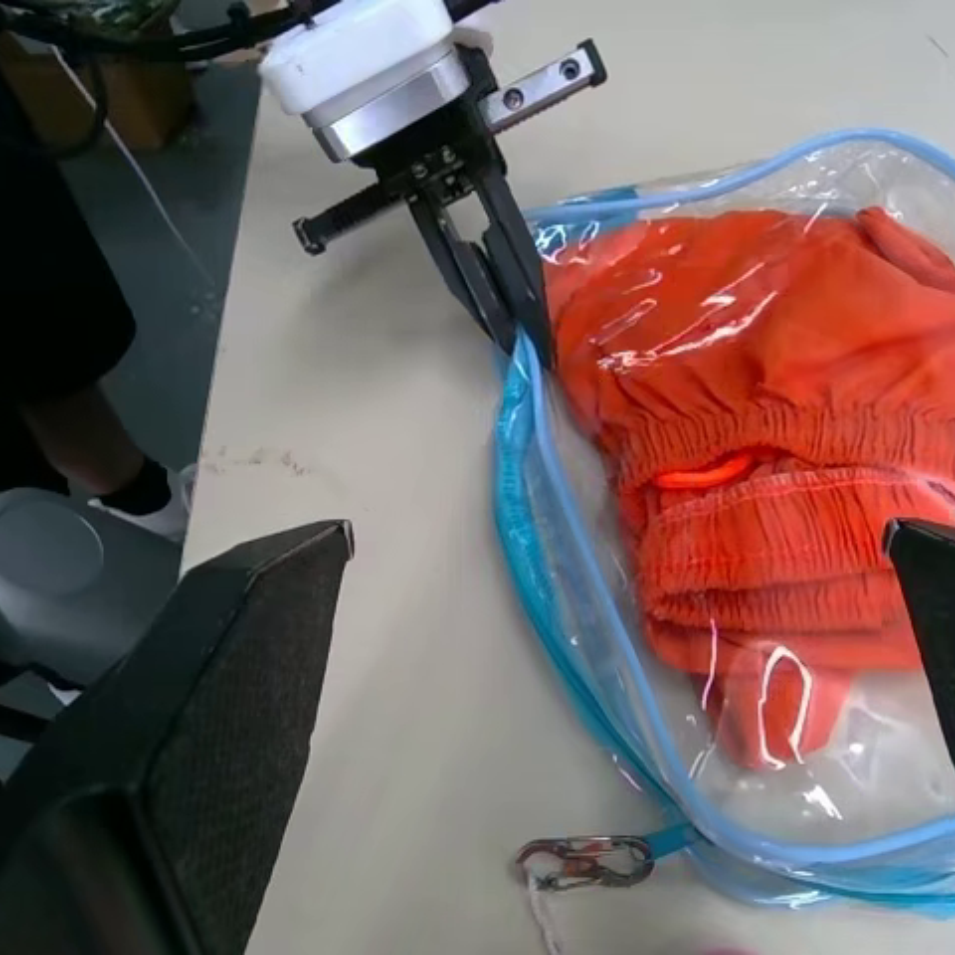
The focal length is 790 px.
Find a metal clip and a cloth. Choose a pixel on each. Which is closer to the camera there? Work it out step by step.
Metal clip: at (587, 860), depth ≈ 19.8 cm
Cloth: at (790, 382), depth ≈ 23.7 cm
Depths: 19.8 < 23.7
Closer: metal clip
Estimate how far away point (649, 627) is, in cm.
22.2
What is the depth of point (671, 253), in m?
0.292
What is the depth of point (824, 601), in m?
0.205
